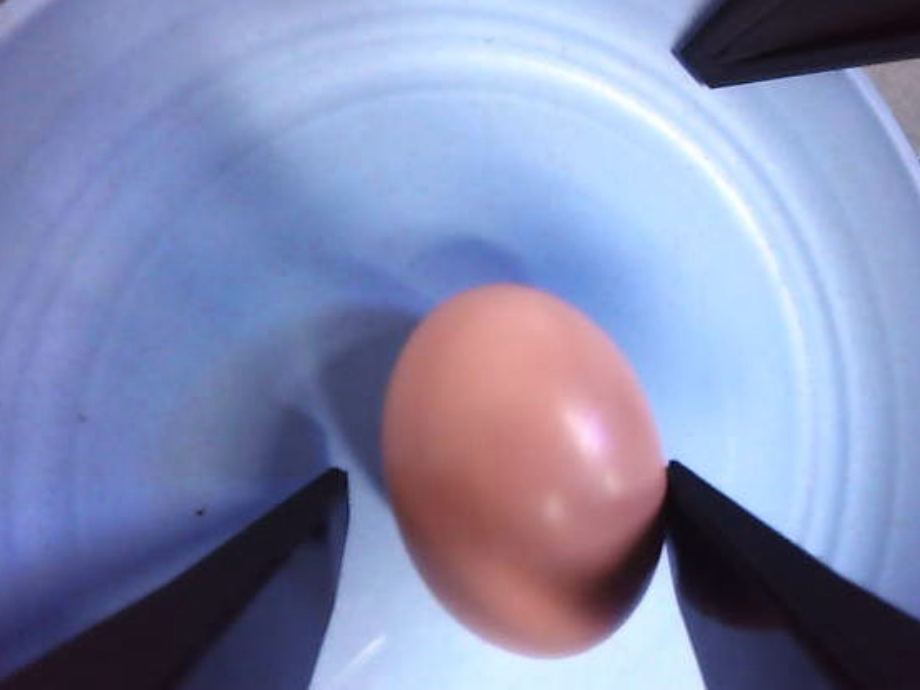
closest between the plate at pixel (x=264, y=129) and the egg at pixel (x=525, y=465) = egg
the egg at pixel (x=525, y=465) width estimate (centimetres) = 4.2
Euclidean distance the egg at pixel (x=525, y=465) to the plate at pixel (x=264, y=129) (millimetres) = 75
